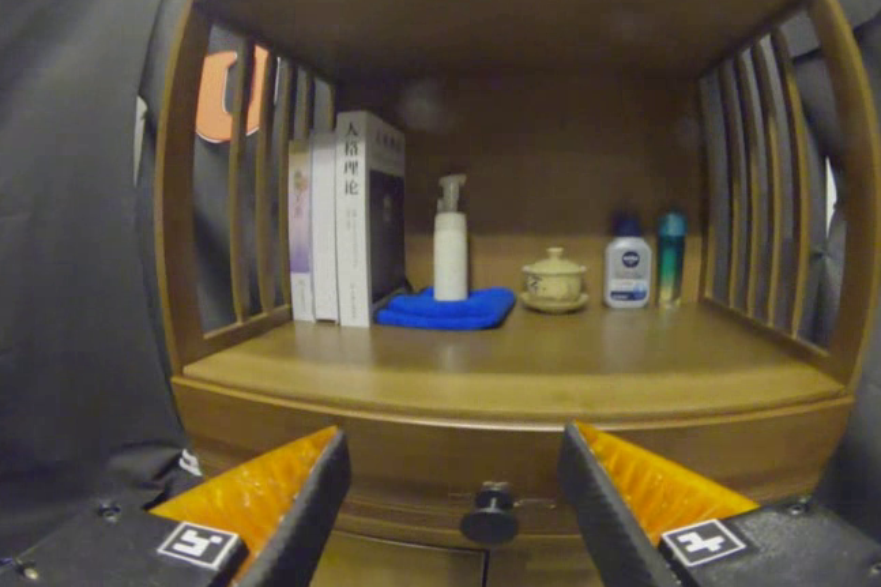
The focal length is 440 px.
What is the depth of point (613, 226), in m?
0.561
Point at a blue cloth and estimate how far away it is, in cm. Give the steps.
Pixel: (414, 309)
Opposite edges: (379, 310), (511, 308)
Span in the image = √((511 − 379)² + (310 − 308)²) = 132 px
True span ≈ 14.8 cm
Distance from the camera = focal length × true span / span in the image = 440 × 14.8 / 132 = 49.3 cm
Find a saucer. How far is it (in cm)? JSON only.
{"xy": [541, 305], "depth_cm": 51.9}
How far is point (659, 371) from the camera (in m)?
0.312
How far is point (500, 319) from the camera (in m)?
0.473
